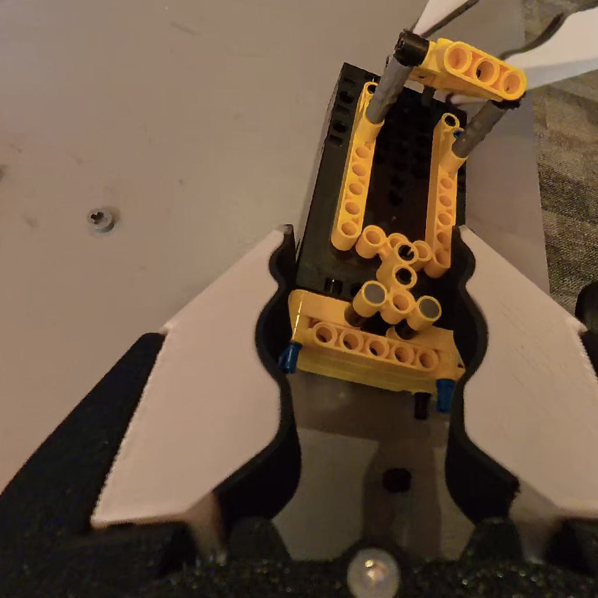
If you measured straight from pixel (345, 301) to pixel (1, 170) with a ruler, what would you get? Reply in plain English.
Pixel (1, 170) lies at a distance from pixel (345, 301) of about 12.2 cm.
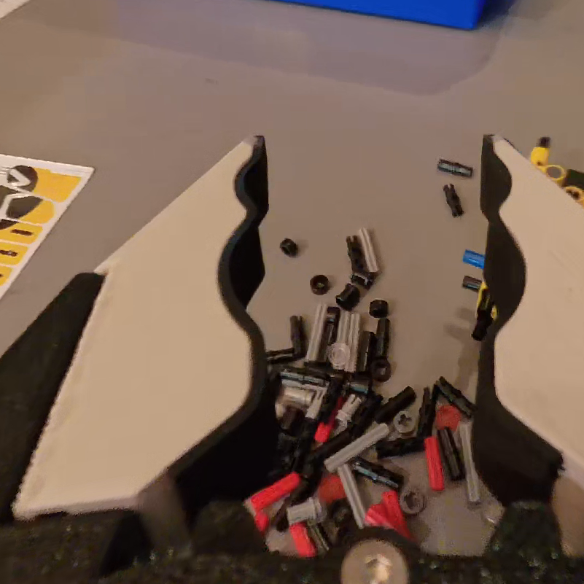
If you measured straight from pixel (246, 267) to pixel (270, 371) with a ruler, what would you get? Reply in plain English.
Pixel (270, 371) lies at a distance from pixel (246, 267) of about 12.0 cm.
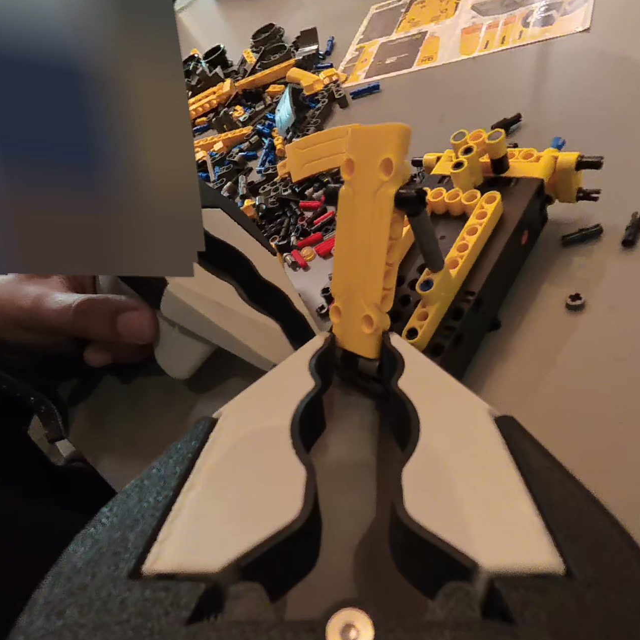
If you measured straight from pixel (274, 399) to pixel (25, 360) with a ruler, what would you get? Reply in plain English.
Pixel (25, 360) lies at a distance from pixel (274, 399) of about 21.6 cm.
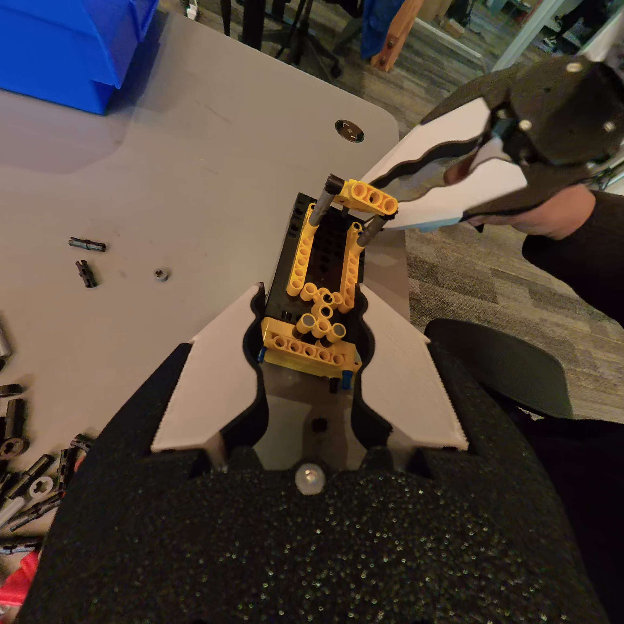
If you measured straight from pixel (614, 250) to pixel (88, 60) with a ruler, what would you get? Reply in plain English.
Pixel (88, 60) lies at a distance from pixel (614, 250) of about 41.5 cm.
